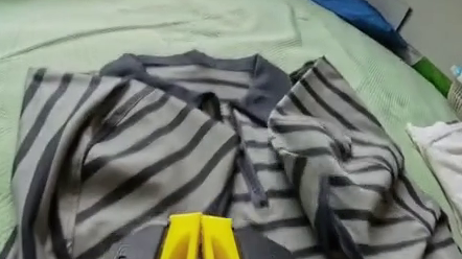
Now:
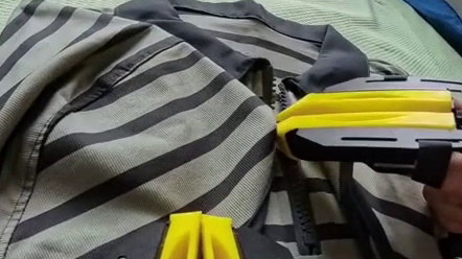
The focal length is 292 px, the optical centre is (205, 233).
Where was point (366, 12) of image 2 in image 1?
[291, 32]
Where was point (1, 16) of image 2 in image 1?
[13, 83]
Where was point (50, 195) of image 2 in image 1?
[93, 194]
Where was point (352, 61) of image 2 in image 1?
[279, 82]
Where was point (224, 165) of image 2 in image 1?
[198, 163]
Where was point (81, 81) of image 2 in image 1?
[94, 125]
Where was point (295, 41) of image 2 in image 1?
[232, 73]
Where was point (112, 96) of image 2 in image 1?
[117, 131]
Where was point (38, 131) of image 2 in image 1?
[78, 157]
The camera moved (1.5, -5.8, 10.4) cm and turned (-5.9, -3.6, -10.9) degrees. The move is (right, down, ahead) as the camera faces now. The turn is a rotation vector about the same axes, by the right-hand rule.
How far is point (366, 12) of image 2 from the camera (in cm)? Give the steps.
Match in image 1: (291, 32)
Lens distortion: too large to triangulate
Depth by eye ≈ 48.7 cm
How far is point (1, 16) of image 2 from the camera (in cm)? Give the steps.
Match in image 1: (13, 83)
Lens distortion: too large to triangulate
Depth by eye ≈ 22.2 cm
